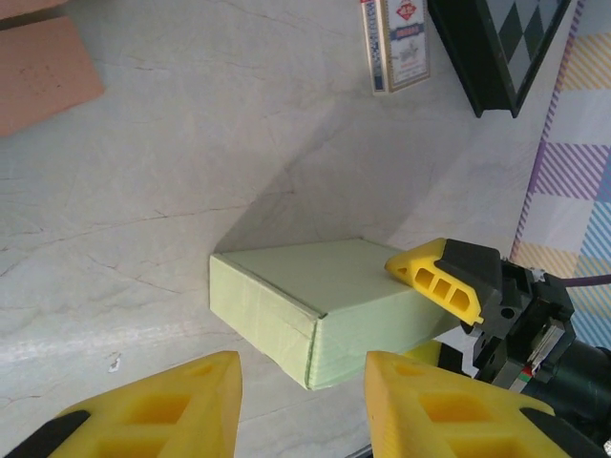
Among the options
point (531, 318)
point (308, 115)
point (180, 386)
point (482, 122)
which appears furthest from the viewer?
point (482, 122)

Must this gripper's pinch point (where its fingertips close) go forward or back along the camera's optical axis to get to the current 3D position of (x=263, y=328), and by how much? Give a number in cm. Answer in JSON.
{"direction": "forward", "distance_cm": 10.8}

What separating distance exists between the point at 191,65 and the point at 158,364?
18.3 centimetres

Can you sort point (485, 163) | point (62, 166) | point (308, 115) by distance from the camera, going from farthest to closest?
point (485, 163)
point (308, 115)
point (62, 166)

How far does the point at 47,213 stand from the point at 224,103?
114 millimetres

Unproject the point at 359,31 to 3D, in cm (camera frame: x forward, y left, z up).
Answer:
(28.5, -4.5, 15.3)

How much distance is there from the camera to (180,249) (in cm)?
23.0

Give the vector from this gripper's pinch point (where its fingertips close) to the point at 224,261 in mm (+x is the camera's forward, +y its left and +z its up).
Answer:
(138, 47, 16)

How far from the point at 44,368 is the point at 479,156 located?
473 millimetres

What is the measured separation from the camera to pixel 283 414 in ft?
1.07

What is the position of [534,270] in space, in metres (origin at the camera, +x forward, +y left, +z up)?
(0.229, -0.144, -0.025)

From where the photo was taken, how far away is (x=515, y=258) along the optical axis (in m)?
0.66

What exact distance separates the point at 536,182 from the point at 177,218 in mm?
642

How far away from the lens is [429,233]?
0.42m

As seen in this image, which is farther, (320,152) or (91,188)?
(320,152)

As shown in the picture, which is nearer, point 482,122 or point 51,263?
point 51,263

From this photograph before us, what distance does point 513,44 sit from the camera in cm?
36.5

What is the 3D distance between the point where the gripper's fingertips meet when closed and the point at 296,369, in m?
0.10

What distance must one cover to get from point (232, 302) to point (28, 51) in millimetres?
156

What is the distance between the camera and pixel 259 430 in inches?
12.30

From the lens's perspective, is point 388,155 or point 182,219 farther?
point 388,155

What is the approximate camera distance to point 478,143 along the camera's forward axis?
45.0cm

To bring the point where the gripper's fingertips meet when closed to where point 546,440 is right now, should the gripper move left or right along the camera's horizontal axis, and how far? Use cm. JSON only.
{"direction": "right", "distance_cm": 3.6}

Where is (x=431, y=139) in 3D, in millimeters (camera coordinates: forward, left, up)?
(383, -135, 93)

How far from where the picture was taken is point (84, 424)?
0.196 feet

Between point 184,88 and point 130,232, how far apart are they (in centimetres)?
8.6

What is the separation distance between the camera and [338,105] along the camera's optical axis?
28.8cm
